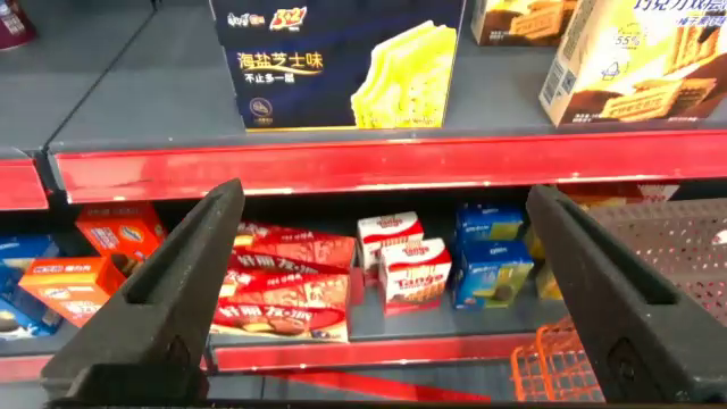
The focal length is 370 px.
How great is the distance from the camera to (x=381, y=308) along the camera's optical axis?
60.2cm

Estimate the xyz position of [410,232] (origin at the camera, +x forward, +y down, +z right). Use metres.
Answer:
(0.540, 0.042, 0.073)

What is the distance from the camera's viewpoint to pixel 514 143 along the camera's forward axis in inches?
12.99

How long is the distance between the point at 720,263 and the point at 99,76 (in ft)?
2.280

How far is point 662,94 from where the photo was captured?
11.66 inches

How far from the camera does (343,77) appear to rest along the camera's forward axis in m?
0.279

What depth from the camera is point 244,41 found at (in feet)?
0.824

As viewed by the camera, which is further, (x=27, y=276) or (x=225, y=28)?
(x=27, y=276)

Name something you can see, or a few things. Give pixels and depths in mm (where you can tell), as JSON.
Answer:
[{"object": "orange wire basket", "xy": [557, 364]}, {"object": "dark blue box", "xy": [335, 63], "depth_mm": 269}]

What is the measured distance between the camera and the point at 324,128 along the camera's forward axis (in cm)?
31.2

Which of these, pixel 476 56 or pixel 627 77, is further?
pixel 476 56

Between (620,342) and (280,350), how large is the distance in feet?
1.918

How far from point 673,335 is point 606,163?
0.321 m

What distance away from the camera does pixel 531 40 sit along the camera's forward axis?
16.96 inches

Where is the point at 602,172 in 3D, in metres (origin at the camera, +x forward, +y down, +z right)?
(0.341, -0.029, 0.224)

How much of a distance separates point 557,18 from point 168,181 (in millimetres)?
440

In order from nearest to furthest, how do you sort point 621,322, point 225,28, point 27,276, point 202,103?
point 621,322 < point 225,28 < point 202,103 < point 27,276

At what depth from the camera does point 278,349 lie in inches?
23.30
